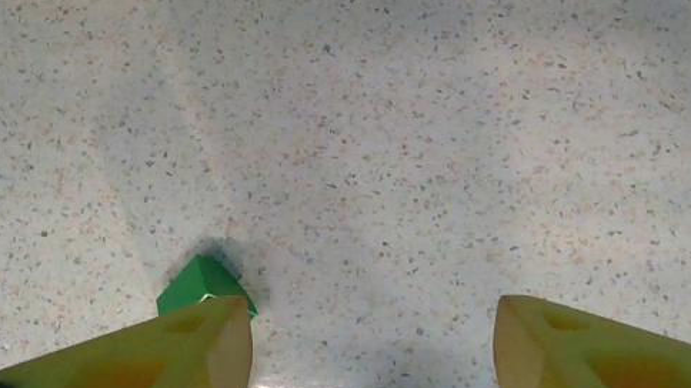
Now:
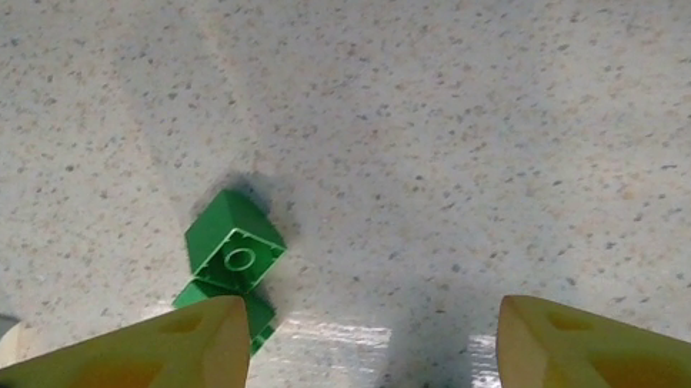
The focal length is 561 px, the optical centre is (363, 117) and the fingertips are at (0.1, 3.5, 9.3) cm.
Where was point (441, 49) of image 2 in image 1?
[405, 122]
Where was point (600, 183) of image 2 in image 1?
[553, 248]
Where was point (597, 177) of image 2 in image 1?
[550, 243]
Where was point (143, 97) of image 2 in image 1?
[121, 165]
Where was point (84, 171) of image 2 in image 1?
[59, 237]
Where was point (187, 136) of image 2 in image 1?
[163, 202]
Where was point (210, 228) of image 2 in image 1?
[182, 294]
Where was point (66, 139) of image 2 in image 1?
[42, 205]
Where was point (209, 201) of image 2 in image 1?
[182, 267]
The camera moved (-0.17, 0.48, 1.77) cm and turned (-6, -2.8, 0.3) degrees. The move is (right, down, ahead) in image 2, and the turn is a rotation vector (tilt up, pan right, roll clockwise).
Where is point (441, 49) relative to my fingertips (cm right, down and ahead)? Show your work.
Match in image 1: (405, 122)
Lens distortion: small
With the camera's turn undone = (405, 122) rotated by (6, 2.8, -0.3) degrees = (433, 63)
Disparity in y = 63 - 49 = 14 px
Pixels from centre = 63 - 117 = -54 px
Depth = (focal length · move down - pixels from centre · move ahead) / disparity = (561 · 0.48 - (-54) · 1.77) / 14 = (269.28 - (-95.58)) / 14 = 364.86 / 14 = 26.1 cm
Right of the camera = (x - centre x) · depth / focal length = (441 - 363) · 26.1 / 561 = 3.6 cm
Down from the camera = (y - centre y) · depth / focal length = (49 - 117) · 26.1 / 561 = -3.2 cm
From the fingertips = (right, down, depth) - fingertips = (3.6, -3.2, 26.1) - (0.1, 3.5, 9.3) = (3.5, -6.7, 16.8) cm
Between the fingers? no
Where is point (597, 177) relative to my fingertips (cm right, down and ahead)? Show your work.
Match in image 1: (550, 243)
Lens distortion: small
With the camera's turn undone = (550, 243) rotated by (6, 2.8, -0.3) degrees = (578, 183)
Disparity in x = 578 - 597 = -19 px
Pixels from centre = 578 - 363 = 215 px
Depth = (focal length · move right - pixels from centre · move ahead) / disparity = (561 · (-0.17) - 215 · 1.77) / (-19) = (-95.37 - 380.55) / (-19) = -475.92 / (-19) = 25.0 cm
Right of the camera = (x - centre x) · depth / focal length = (597 - 363) · 25.0 / 561 = 10.4 cm
Down from the camera = (y - centre y) · depth / focal length = (177 - 117) · 25.0 / 561 = 2.7 cm
From the fingertips = (right, down, depth) - fingertips = (10.4, 2.7, 25.0) - (0.1, 3.5, 9.3) = (10.3, -0.8, 15.7) cm
Between the fingers? no
